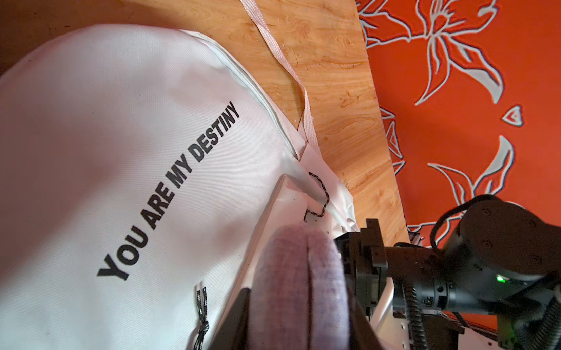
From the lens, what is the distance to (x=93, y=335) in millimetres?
151

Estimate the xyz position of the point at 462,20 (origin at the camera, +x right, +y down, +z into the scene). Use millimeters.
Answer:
(415, -331, 491)

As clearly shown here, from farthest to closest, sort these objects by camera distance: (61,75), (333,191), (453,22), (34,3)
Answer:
1. (453,22)
2. (333,191)
3. (34,3)
4. (61,75)

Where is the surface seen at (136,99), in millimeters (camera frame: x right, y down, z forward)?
(-115, -57, 187)

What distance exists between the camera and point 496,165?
52.5cm

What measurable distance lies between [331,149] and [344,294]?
381mm

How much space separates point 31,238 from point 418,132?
0.73 meters

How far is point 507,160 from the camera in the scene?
50.7cm

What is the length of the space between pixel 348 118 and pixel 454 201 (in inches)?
15.71

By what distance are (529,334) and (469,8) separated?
59.6 centimetres

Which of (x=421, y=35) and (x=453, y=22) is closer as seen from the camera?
(x=453, y=22)

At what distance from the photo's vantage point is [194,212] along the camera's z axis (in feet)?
0.70

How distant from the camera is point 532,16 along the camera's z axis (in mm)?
418

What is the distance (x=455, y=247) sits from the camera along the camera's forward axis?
7.42 inches

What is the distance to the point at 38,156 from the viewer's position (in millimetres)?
149

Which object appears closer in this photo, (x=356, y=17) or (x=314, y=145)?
(x=314, y=145)

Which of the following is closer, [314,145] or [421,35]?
[314,145]

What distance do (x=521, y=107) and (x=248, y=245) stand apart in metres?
0.63

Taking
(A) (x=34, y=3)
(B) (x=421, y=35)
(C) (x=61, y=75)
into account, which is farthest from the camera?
(B) (x=421, y=35)

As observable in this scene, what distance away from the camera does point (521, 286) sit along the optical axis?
0.17m

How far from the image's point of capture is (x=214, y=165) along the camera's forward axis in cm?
23.3

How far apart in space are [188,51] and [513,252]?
312 mm

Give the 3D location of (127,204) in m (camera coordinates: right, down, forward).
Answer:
(-0.112, 0.020, 0.173)
